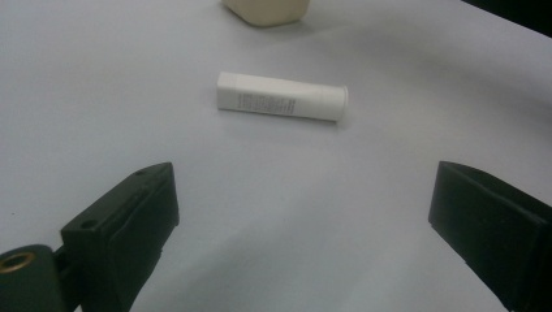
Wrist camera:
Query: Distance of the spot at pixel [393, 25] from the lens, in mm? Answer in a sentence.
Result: From where the picture was taken, the spot at pixel [393, 25] is about 360mm away.
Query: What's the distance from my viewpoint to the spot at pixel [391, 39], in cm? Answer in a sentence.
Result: In this image, the depth of the spot at pixel [391, 39] is roughly 32.9cm.
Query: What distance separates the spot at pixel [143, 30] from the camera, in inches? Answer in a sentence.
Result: The spot at pixel [143, 30] appears at a camera distance of 9.8in.
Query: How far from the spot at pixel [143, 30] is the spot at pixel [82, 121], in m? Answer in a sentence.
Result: A string stretched from the spot at pixel [82, 121] to the spot at pixel [143, 30] would measure 0.121m.
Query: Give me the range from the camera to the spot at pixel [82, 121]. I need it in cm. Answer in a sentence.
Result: From the viewpoint of this photo, the spot at pixel [82, 121] is 17.1cm away.
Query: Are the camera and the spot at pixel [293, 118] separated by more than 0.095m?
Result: Yep.
